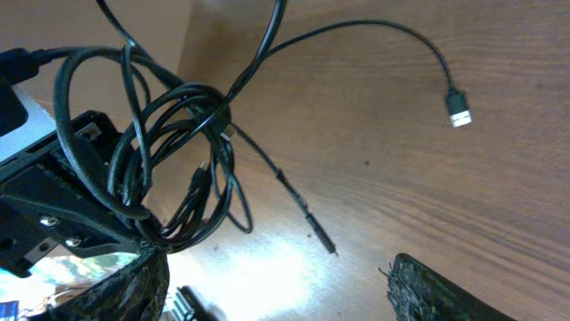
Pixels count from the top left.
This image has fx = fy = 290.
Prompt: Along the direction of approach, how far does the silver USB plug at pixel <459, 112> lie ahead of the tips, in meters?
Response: 0.213 m

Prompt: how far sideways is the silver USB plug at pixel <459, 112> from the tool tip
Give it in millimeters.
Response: 177 mm right

